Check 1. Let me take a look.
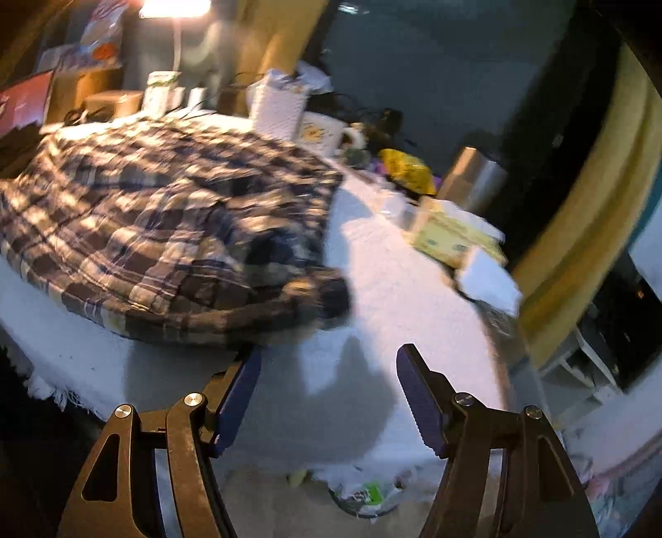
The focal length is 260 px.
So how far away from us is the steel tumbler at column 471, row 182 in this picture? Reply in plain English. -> The depth is 30.9 cm.
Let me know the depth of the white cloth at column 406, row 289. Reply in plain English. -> Roughly 23.1 cm from the viewpoint.
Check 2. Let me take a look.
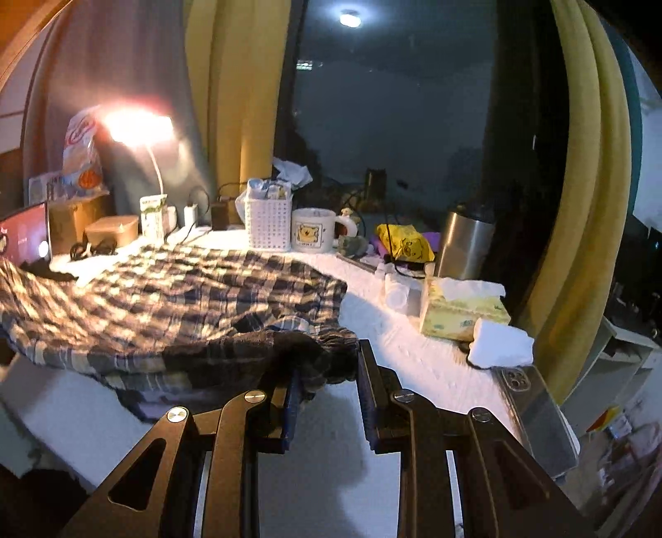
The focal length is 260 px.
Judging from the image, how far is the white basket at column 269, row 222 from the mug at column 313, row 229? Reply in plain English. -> Around 9.2 cm.
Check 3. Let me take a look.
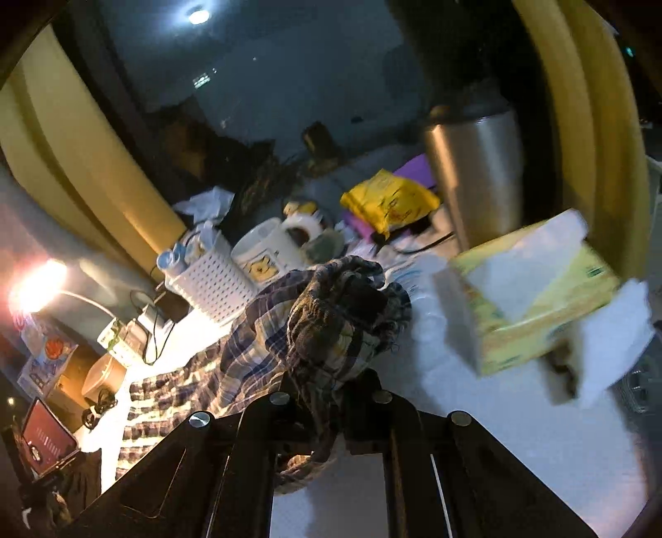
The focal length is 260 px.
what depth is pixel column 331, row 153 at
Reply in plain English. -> I'd say 45.5 cm.
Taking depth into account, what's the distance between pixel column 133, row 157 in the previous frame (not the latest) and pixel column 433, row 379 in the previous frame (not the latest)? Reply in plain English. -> roughly 77.9 cm
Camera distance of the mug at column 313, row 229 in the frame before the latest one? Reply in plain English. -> The mug at column 313, row 229 in the frame before the latest one sits about 52.1 cm away.
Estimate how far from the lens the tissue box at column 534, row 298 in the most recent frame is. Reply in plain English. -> It's about 11.6 cm away.
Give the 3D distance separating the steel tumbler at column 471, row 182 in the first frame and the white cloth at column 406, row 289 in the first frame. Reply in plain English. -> I get 21.9 cm.
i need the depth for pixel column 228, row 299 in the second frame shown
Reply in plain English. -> It's 32.8 cm away.
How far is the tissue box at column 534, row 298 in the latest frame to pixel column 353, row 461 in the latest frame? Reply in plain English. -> 16.6 cm or so.
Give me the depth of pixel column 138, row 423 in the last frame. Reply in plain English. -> The camera is 26.2 cm from pixel column 138, row 423 in the last frame.
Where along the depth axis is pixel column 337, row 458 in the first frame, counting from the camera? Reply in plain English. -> The depth is 10.9 cm.
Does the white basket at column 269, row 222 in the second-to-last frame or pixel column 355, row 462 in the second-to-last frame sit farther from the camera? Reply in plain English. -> The white basket at column 269, row 222 in the second-to-last frame, I'd say.
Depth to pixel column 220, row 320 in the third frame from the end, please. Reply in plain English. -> 10.3 cm from the camera.
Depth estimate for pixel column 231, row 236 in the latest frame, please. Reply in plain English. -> 45.7 cm.
